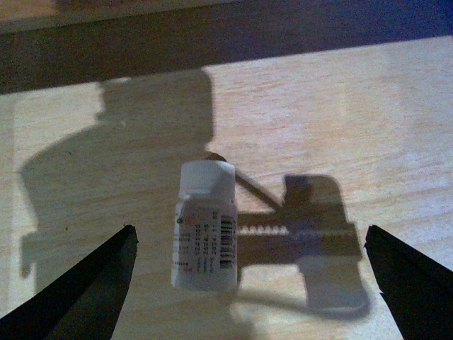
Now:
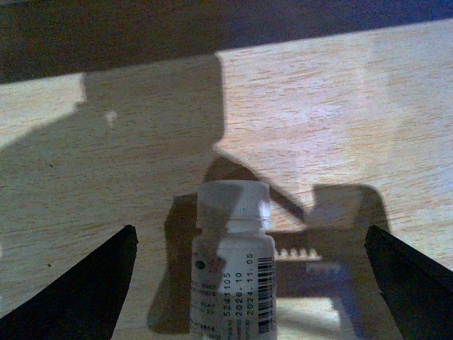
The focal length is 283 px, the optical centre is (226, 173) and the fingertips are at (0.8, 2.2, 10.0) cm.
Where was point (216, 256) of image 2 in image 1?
[191, 214]
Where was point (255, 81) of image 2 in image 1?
[230, 90]
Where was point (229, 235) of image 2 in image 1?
[202, 199]
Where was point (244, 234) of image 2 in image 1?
[212, 199]
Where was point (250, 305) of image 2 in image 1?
[214, 248]
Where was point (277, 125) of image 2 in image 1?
[247, 124]
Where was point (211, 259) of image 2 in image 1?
[188, 216]
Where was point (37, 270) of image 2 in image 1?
[57, 232]
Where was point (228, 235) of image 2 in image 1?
[201, 199]
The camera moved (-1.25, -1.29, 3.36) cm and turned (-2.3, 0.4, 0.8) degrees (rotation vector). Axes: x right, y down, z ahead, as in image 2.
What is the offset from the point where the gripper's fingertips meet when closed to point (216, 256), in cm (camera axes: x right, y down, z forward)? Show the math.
In image 1: (191, 214)
Lens distortion: small
Corrected for the turn = (191, 214) rotated by (2.3, -0.4, -0.8) degrees = (190, 203)
Shift in y = 203 − 256 = -53 px
Pixels from centre = 203 − 173 = 30 px
Depth = (focal length × move down − pixels from centre × move ahead) / shift = (283 × (-1.29) − 30 × 3.36) / (-53) = (-365.07 − 100.8) / (-53) = -465.87 / (-53) = 8.8 cm
Right of the camera = (x − centre x) × depth / focal length = (216 − 226) × 8.8 / 283 = -0.3 cm
Down from the camera = (y − centre y) × depth / focal length = (256 − 173) × 8.8 / 283 = 2.6 cm
Offset = (right, down, depth) − fingertips = (-0.3, 2.6, 8.8) − (0.8, 2.2, 10.0) = (-1.1, 0.4, -1.2) cm
If I closed now, would that point be between the fingertips? yes
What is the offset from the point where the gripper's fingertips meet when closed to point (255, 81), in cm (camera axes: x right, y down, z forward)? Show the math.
In image 1: (230, 90)
Lens distortion: small
Corrected for the turn = (230, 90) rotated by (2.3, -0.4, -0.8) degrees = (227, 77)
Shift in x = 227 − 255 = -28 px
Pixels from centre = 227 − 226 = 1 px
Depth = (focal length × move right − pixels from centre × move ahead) / shift = (283 × (-1.25) − 1 × 3.36) / (-28) = (-353.75 − 3.36) / (-28) = -357.11 / (-28) = 12.8 cm
Right of the camera = (x − centre x) × depth / focal length = (255 − 226) × 12.8 / 283 = 1.3 cm
Down from the camera = (y − centre y) × depth / focal length = (81 − 173) × 12.8 / 283 = -4.2 cm
Offset = (right, down, depth) − fingertips = (1.3, -4.2, 12.8) − (0.8, 2.2, 10.0) = (0.5, -6.4, 2.8) cm
If I closed now, would that point be between the fingertips? no
